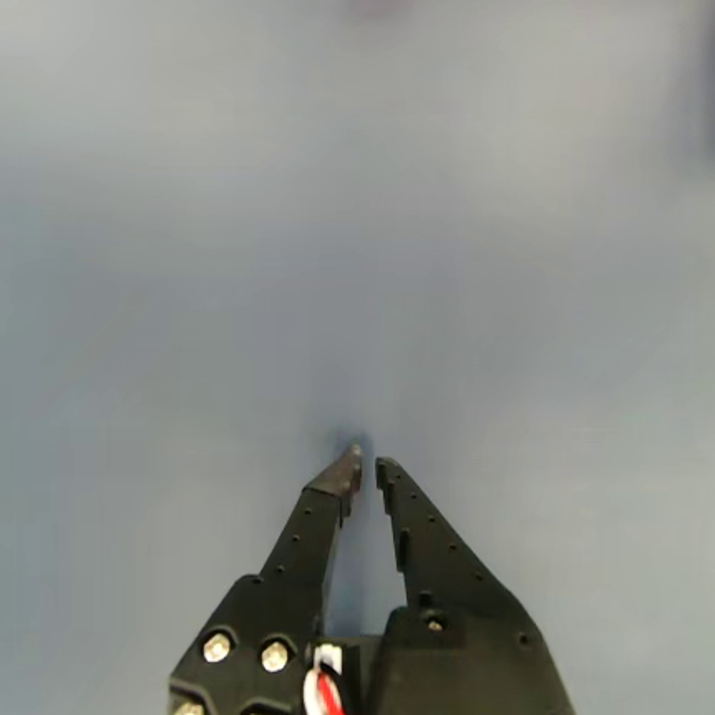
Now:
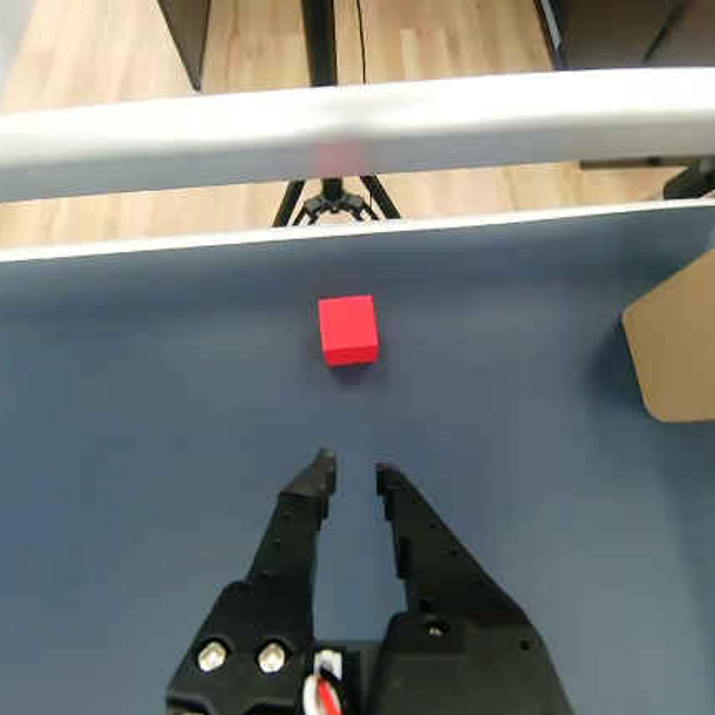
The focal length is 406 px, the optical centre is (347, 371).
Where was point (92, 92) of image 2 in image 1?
out of view
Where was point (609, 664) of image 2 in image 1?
[668, 396]
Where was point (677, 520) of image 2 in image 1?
out of view
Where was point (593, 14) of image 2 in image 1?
out of view
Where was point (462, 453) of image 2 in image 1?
[514, 128]
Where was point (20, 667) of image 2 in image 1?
out of view
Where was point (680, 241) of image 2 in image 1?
out of view
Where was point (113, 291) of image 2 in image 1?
out of view
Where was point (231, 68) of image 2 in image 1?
out of view
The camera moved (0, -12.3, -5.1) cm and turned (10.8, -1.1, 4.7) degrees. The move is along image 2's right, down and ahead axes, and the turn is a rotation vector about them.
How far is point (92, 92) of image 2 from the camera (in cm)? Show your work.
Same point in image 1: out of view, so can't triangulate
Depth ≈ 137.6 cm
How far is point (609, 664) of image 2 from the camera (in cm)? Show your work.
Same point in image 1: (668, 396)
Lens distortion: small
With the camera's turn undone = (668, 396) rotated by (-10.8, 1.1, -4.7) degrees = (693, 447)
Disparity in y = 447 − 664 = -217 px
Pixels from centre = 447 − 371 = 76 px
Depth = (focal length × move down − pixels from centre × move ahead) ÷ disparity = (406 × (-12.3) − 76 × (-5.1)) ÷ (-217) = (-4993.8 − (-387.6)) ÷ (-217) = -4606.2 ÷ (-217) = 21.2 cm
